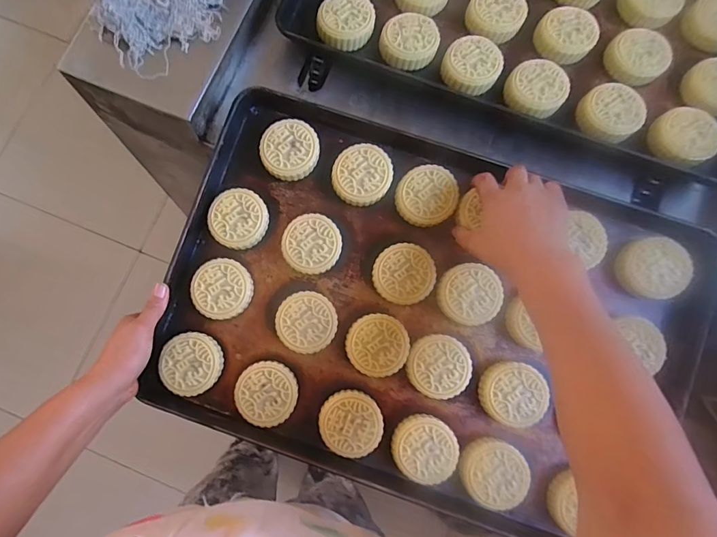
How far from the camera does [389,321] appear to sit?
0.49 meters

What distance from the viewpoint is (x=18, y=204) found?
4.366 ft

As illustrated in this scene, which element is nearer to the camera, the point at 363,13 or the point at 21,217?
the point at 363,13

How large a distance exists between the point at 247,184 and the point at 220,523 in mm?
364

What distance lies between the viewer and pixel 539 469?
0.52 m

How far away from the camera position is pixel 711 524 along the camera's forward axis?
26.7 cm

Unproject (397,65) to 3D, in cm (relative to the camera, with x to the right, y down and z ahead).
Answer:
(4.7, -25.6, 53.6)

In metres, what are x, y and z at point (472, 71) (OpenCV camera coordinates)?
(0.136, -0.240, 0.527)

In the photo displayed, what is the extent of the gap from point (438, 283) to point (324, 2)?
0.38m

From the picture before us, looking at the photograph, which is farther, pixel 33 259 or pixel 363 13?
pixel 33 259

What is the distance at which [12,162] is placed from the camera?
1.31 m

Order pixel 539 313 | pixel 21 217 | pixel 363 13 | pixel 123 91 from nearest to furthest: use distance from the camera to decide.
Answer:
pixel 539 313
pixel 123 91
pixel 363 13
pixel 21 217

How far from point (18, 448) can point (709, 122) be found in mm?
794

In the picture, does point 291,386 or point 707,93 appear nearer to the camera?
point 291,386

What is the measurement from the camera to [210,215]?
0.48 meters

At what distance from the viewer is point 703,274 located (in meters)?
0.52

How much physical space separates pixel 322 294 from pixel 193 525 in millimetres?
277

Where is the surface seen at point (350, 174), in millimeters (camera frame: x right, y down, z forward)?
(-11, -112, 502)

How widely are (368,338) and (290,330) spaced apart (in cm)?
9.0

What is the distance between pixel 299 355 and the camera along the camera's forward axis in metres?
0.50

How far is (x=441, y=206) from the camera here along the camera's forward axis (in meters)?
0.51

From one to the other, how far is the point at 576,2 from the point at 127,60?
0.58 meters

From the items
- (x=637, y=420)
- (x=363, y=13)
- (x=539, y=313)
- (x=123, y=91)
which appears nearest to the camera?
(x=637, y=420)
